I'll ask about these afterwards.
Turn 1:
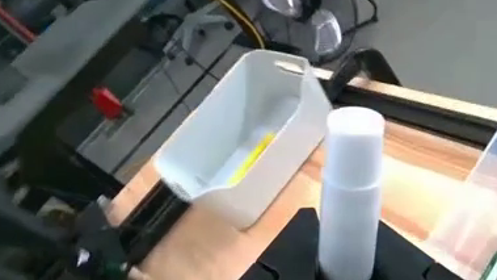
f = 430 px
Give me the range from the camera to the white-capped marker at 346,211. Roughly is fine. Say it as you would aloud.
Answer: Seven centimetres.
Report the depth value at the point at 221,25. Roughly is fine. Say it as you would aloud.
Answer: Three hundred thirty-four centimetres.
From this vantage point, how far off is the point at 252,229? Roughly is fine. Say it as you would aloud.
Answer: Forty-seven centimetres.
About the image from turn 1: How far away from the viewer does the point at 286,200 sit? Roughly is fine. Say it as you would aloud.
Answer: Forty-six centimetres.
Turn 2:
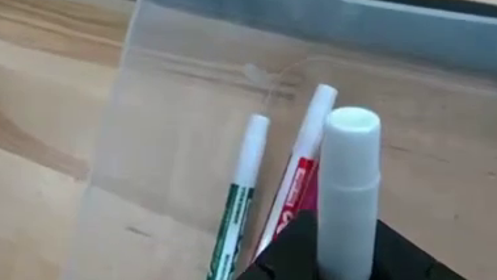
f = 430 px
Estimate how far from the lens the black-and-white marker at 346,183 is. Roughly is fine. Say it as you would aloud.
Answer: Seven centimetres.
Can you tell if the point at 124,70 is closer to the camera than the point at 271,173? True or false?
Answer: False.
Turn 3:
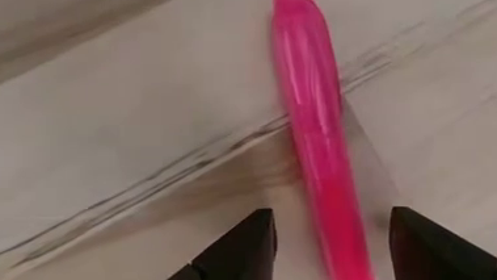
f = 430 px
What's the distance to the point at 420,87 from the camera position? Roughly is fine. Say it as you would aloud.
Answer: Eleven centimetres.
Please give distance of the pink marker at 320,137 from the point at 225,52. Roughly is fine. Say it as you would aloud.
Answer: Three centimetres.
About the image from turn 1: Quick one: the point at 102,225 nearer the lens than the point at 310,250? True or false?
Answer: False.
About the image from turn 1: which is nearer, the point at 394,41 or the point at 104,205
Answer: The point at 104,205.
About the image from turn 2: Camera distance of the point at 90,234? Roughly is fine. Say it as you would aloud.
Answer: Twenty-two centimetres.
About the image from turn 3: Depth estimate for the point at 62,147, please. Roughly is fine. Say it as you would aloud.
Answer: Eleven centimetres.
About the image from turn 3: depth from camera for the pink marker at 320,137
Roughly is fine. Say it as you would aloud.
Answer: Ten centimetres.
